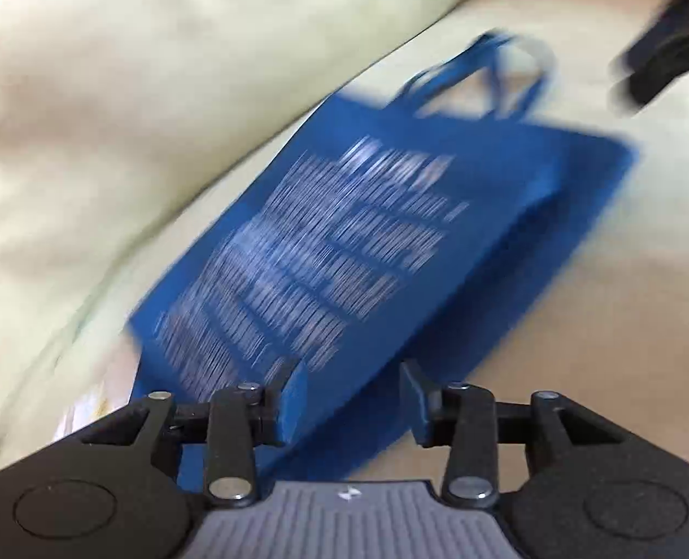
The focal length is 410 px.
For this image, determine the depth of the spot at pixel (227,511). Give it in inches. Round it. 2
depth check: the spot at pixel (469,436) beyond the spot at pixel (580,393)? no
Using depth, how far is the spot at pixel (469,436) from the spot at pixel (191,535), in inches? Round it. 2
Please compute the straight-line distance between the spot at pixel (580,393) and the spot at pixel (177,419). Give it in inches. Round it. 6
